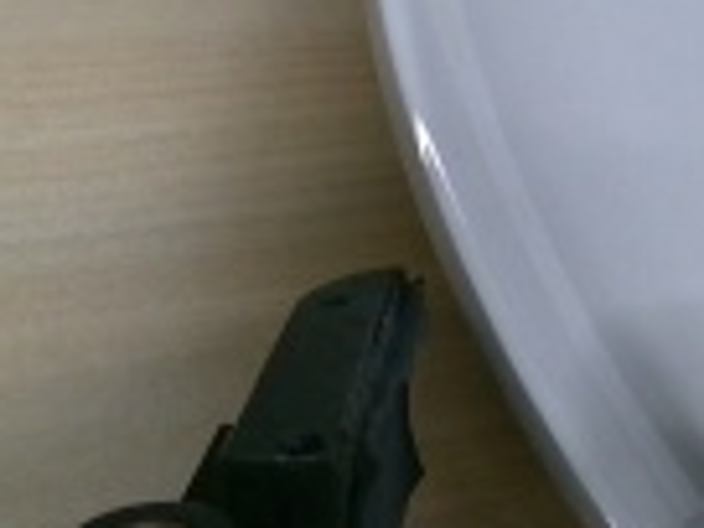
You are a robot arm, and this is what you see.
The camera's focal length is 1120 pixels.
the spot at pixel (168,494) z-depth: 12.1 centimetres
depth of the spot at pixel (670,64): 15.1 centimetres
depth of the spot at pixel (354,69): 15.4 centimetres
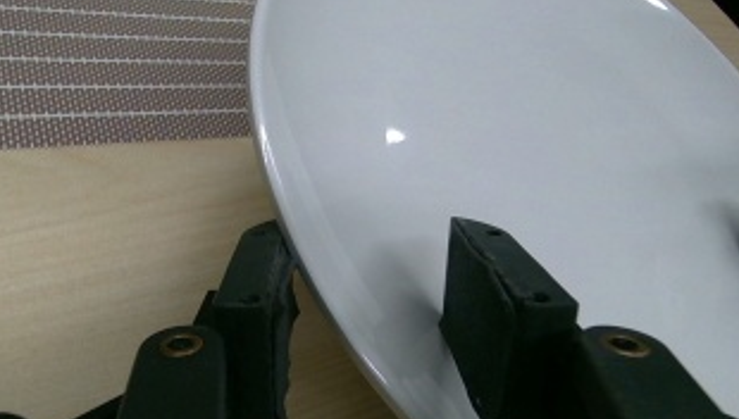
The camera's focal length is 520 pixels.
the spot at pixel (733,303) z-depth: 16.9 centimetres
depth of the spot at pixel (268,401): 7.3 centimetres
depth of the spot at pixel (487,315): 8.1 centimetres
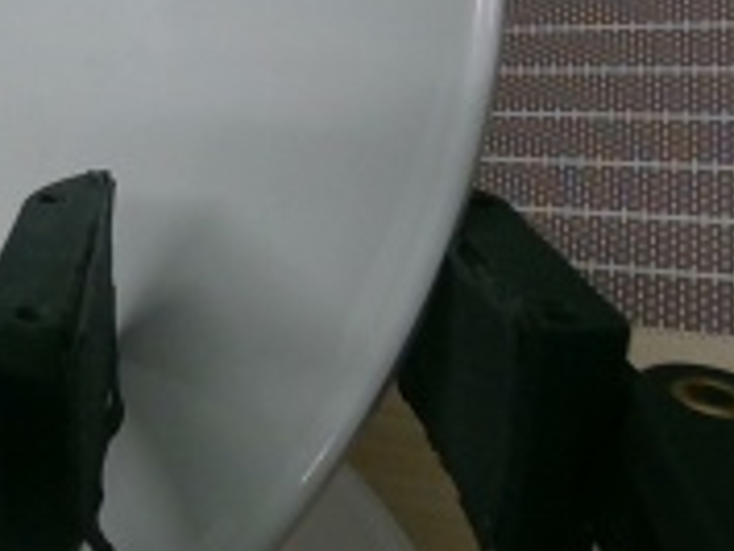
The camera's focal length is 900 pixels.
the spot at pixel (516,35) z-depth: 23.4 centimetres
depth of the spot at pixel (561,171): 21.7 centimetres
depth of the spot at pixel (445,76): 9.0 centimetres
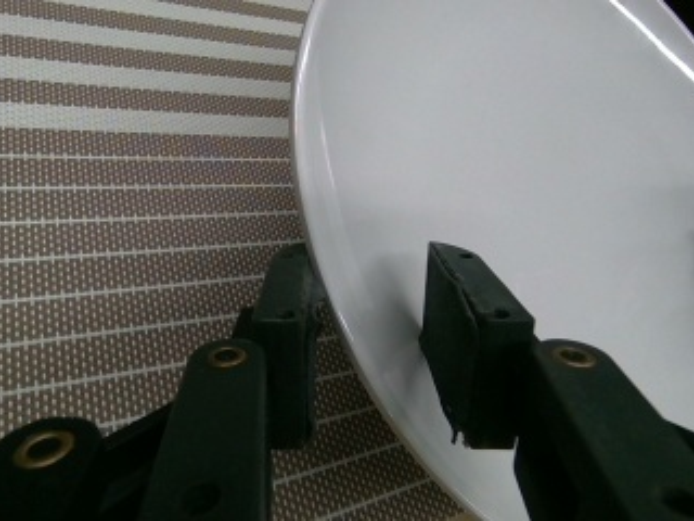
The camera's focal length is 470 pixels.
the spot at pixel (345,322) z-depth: 8.9 centimetres
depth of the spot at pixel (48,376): 12.1 centimetres
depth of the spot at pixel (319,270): 8.9 centimetres
